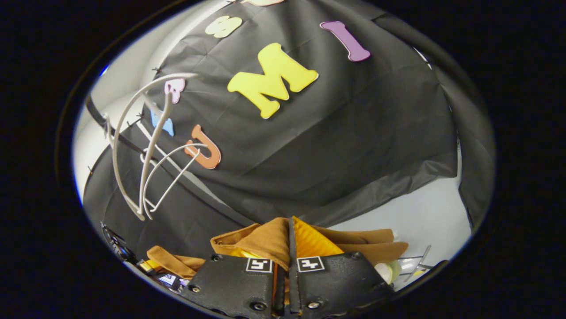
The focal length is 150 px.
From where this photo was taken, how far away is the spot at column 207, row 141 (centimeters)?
73.7 cm or so.
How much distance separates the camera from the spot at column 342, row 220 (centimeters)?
The spot at column 342, row 220 sits about 101.7 cm away.
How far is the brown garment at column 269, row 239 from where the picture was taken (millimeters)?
Somewhere near 95 mm.
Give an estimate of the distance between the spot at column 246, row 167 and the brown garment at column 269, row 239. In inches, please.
Approximately 29.2 in.
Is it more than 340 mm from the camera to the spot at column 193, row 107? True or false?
true
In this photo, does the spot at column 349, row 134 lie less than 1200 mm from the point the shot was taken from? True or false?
true
